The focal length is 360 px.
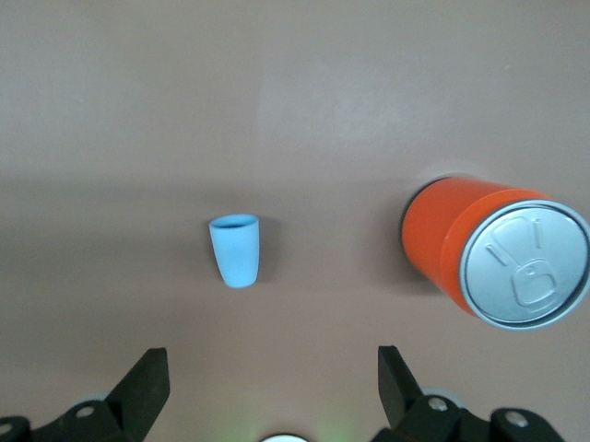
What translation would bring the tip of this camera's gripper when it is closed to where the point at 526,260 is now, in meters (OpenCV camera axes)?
(0.292, -0.013, 0.270)

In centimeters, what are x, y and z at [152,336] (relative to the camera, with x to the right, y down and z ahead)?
(-27.0, 21.4, 66.3)

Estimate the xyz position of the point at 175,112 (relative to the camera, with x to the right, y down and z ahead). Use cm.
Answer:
(-19.6, -17.7, 57.2)

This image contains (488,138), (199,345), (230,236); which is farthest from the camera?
(199,345)

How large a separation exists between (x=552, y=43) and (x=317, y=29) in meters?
0.37

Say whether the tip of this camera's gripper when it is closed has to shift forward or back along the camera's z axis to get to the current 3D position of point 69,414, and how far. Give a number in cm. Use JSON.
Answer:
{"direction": "back", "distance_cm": 6.0}

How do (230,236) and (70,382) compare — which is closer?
(230,236)

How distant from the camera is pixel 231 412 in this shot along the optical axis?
2.314ft

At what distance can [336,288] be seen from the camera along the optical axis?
25.49 inches

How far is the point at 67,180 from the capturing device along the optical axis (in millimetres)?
593

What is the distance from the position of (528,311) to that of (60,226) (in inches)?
28.74

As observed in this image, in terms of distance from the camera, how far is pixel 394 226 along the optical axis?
24.53 inches

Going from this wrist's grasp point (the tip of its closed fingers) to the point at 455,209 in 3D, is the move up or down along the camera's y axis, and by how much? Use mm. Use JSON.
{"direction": "up", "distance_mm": 77}

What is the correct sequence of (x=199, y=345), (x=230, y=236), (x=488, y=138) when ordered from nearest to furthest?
(x=230, y=236), (x=488, y=138), (x=199, y=345)

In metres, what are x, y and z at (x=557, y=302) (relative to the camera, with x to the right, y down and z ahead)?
(0.331, 0.102, 0.450)

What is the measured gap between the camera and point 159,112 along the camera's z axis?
0.57 meters

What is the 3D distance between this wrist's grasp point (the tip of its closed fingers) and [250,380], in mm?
586

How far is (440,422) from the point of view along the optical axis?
3.84 inches

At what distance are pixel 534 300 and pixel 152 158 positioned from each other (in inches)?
23.37

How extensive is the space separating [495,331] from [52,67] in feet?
2.93

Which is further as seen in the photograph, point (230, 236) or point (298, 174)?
point (298, 174)

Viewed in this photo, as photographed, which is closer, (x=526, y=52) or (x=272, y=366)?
(x=526, y=52)

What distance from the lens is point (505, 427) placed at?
9.3 cm

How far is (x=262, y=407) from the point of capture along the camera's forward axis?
704 millimetres

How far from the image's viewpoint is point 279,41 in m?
0.55

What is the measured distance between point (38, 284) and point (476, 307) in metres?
0.71

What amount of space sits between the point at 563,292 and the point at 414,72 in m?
0.38
